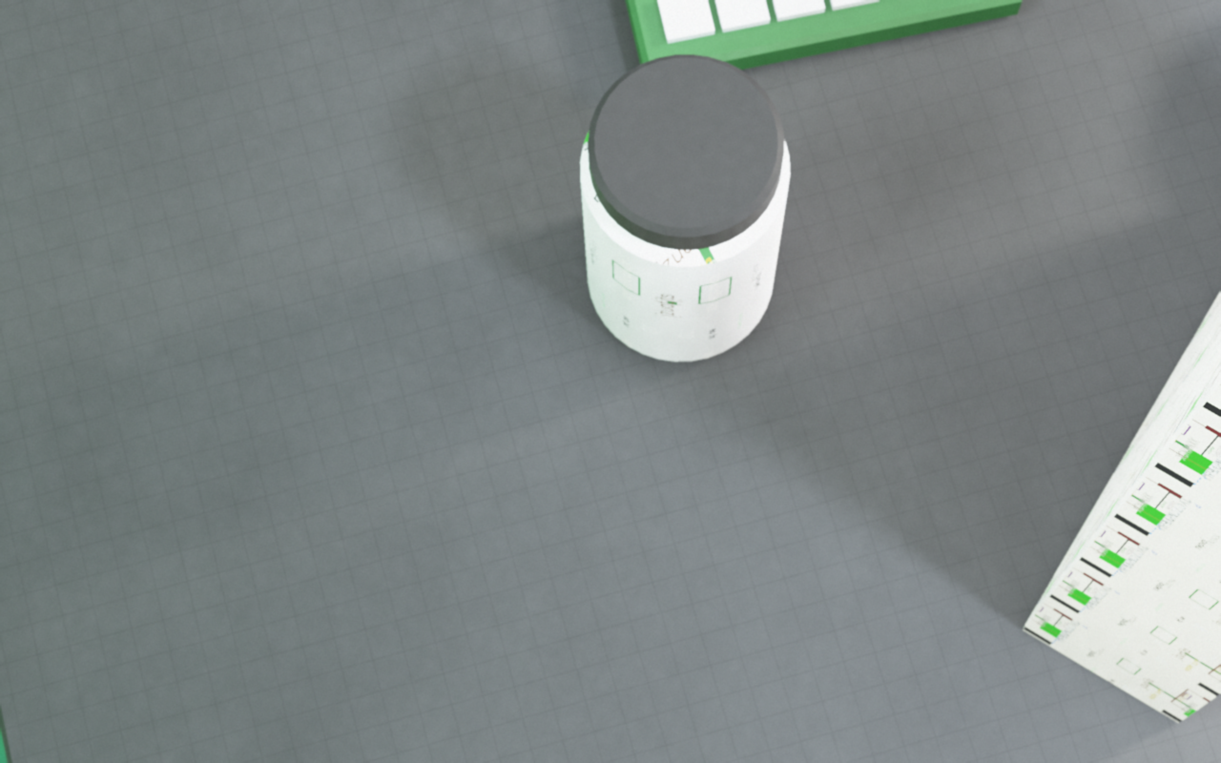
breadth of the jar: 5.8 cm
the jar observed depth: 67.0 cm
